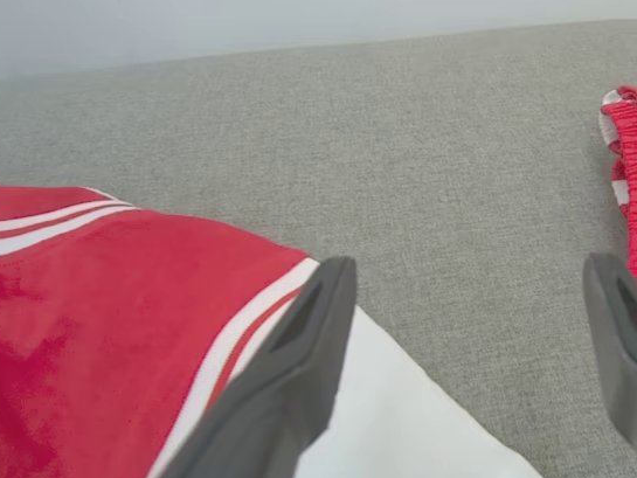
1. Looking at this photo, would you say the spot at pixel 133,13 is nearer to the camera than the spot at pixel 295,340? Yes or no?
No.
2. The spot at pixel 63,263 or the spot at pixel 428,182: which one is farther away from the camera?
I'd go with the spot at pixel 428,182.
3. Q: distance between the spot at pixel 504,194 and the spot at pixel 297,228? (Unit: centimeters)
Around 9.9cm, point to point.
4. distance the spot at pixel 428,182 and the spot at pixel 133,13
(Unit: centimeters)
~38.1cm
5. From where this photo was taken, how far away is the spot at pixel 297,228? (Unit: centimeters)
It's 27.2cm away.
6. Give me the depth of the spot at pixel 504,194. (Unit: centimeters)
26.5cm.
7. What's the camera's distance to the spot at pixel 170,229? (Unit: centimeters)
Roughly 25.0cm.
